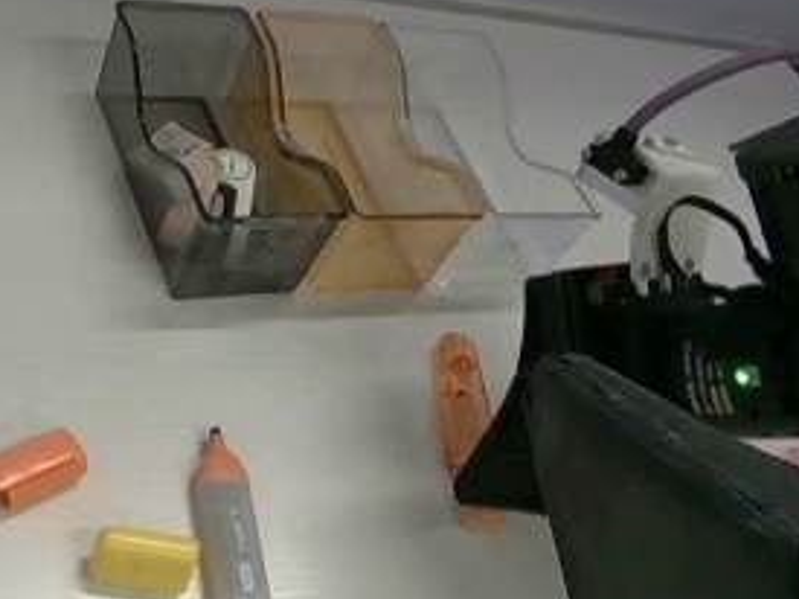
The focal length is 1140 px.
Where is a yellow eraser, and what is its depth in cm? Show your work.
Location: (132, 562)
Endpoints: (92, 553), (192, 573)
Size in the image = √((192 − 92)² + (573 − 553)²) = 102 px
True size ≈ 4.1 cm
Depth = focal length × true size ÷ size in the image = 1140 × 4.1 ÷ 102 = 45.8 cm
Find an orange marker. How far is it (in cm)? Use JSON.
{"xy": [463, 402], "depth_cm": 57.2}
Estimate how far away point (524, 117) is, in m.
0.782
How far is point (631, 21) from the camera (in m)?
0.950
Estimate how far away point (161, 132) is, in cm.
60.4
